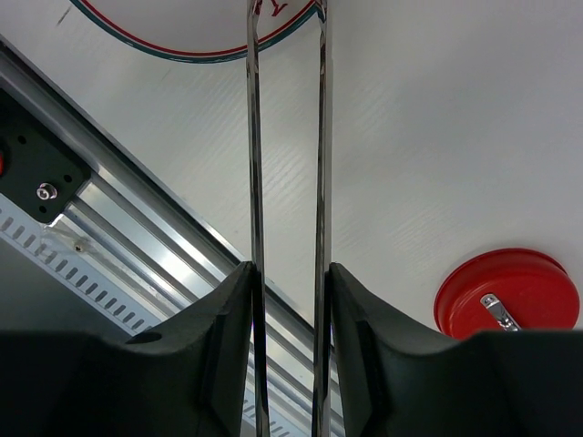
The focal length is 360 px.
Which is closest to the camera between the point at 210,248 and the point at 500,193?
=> the point at 500,193
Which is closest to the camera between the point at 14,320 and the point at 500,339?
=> the point at 500,339
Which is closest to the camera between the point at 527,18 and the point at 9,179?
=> the point at 527,18
